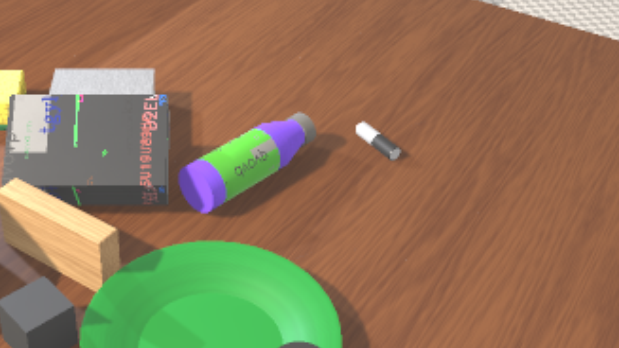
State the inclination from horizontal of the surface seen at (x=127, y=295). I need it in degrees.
27
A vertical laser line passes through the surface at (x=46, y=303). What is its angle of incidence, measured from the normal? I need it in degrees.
0
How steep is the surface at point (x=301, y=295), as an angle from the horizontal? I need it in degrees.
27
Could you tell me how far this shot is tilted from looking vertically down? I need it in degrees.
52
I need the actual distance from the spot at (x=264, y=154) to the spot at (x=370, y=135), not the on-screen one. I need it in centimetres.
13
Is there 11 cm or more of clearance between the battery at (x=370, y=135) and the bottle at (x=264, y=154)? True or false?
false
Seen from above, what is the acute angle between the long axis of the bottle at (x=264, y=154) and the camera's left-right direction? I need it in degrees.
48
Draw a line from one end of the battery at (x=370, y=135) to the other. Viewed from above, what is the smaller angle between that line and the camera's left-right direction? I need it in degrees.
53
